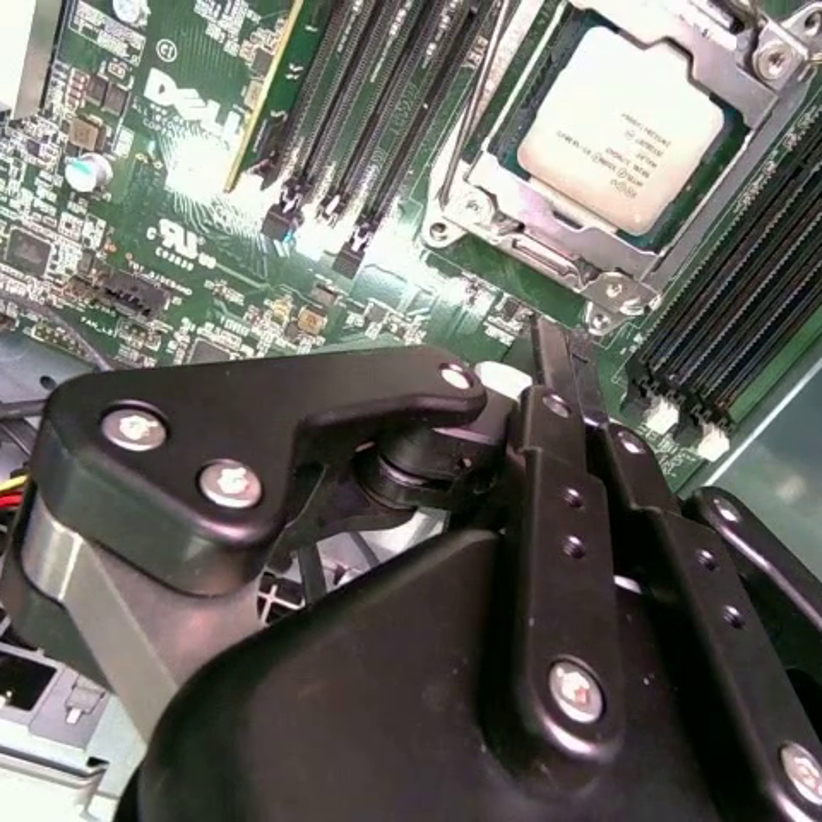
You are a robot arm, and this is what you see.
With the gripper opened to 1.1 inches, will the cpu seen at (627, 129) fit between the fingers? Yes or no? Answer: no
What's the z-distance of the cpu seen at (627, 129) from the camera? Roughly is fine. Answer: approximately 7 inches
